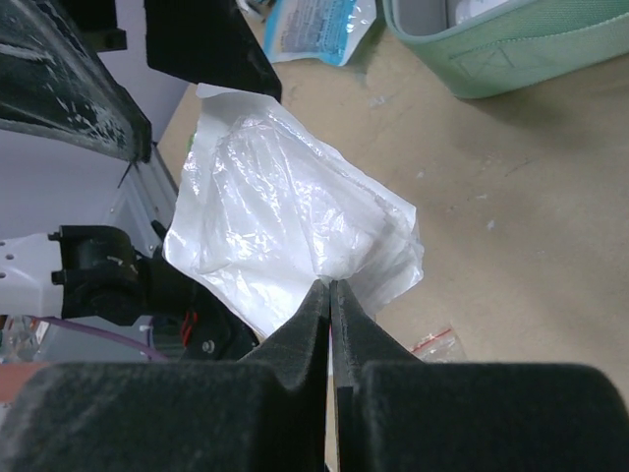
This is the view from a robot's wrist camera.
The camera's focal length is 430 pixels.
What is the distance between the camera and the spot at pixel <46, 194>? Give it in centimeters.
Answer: 65.8 cm
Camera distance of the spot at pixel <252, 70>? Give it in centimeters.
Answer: 18.6 cm
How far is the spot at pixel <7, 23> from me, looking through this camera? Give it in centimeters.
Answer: 12.0 cm
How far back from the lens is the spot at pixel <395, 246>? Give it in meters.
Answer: 0.148 m
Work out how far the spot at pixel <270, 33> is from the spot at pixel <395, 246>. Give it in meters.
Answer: 0.425 m
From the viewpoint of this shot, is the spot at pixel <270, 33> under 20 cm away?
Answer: No
